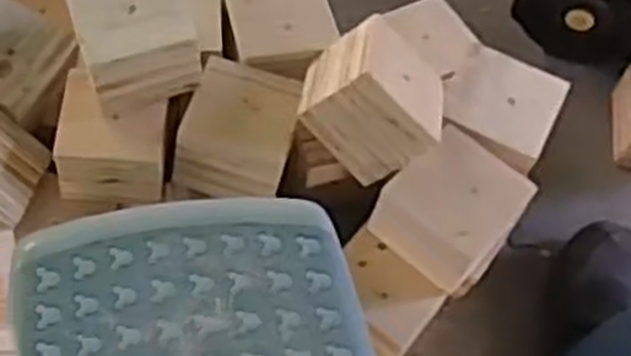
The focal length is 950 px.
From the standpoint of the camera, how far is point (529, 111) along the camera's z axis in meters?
0.871

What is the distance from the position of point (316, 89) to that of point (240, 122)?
0.072 metres

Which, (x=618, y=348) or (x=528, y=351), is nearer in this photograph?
(x=618, y=348)

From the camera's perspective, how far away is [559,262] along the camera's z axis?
92.4 centimetres

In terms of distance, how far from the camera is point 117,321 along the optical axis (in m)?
0.575

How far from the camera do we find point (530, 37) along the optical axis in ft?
3.598

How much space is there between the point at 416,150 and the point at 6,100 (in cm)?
36.0

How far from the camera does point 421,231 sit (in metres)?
0.818

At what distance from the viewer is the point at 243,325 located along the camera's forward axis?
1.927 feet

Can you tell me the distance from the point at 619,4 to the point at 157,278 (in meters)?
0.642

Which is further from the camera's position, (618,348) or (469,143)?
(469,143)

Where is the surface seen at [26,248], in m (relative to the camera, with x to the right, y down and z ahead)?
(-0.189, 0.047, 0.605)

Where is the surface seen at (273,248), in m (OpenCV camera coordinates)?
(-0.028, 0.045, 0.612)

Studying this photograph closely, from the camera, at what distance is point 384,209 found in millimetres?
828

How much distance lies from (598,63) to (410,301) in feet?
1.249

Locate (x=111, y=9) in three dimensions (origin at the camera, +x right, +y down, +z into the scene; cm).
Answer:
(-17.1, -14.2, 77.6)

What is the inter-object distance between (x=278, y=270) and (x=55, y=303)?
0.460 feet

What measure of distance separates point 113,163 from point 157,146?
0.042 meters

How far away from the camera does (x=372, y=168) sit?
2.741ft

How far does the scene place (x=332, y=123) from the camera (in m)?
0.813
